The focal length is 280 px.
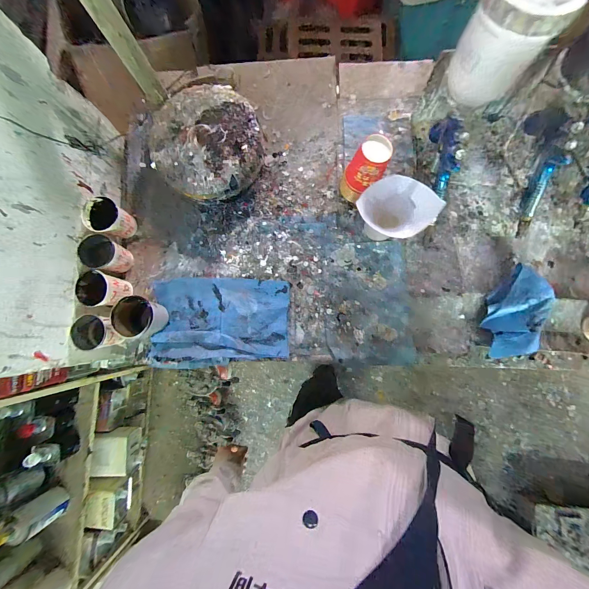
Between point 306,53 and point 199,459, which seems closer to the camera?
point 306,53

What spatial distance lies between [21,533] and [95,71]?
116.5 cm

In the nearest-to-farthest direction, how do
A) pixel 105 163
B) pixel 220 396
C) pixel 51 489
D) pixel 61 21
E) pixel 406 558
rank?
pixel 406 558, pixel 105 163, pixel 61 21, pixel 51 489, pixel 220 396

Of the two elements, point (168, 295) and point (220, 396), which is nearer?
point (168, 295)

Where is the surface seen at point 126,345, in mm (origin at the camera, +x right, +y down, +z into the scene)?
(-337, 102, 552)

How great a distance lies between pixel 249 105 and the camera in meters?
0.53

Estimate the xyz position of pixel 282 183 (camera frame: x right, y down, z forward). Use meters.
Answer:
(-0.026, -0.235, 0.585)

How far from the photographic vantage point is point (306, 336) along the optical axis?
0.55 meters

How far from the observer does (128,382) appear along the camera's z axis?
1049 millimetres

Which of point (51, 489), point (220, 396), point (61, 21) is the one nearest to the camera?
point (61, 21)

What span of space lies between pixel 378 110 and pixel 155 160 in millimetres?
466

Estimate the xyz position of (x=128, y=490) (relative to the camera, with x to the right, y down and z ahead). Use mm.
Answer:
(-569, 673, 944)

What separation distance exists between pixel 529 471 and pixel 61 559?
1733 mm

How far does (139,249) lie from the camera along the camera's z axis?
0.57 m

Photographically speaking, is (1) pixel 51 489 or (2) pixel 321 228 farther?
(1) pixel 51 489

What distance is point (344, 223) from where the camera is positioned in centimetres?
57.0

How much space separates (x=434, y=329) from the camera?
1.739 ft

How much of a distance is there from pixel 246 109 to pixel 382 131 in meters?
0.29

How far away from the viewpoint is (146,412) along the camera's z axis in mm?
1125

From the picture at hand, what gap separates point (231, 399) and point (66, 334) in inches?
35.51

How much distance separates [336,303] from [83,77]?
31.99 inches

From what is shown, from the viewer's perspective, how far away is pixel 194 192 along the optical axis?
53.2 centimetres

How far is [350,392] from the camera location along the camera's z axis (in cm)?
132.2
